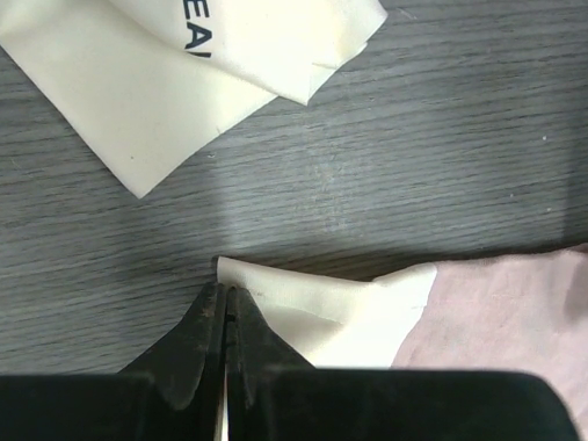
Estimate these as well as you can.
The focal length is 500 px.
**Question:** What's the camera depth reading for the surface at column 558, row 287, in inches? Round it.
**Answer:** 8 in

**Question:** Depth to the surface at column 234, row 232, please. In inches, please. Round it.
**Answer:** 6 in

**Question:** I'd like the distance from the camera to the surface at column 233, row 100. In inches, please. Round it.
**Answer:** 5 in

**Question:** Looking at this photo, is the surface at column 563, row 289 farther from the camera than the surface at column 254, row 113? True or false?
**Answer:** True

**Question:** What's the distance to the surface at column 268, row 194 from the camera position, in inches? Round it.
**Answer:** 6 in

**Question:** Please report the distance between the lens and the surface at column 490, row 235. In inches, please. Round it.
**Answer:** 7 in

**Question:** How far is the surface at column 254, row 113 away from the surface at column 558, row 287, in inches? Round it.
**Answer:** 5 in

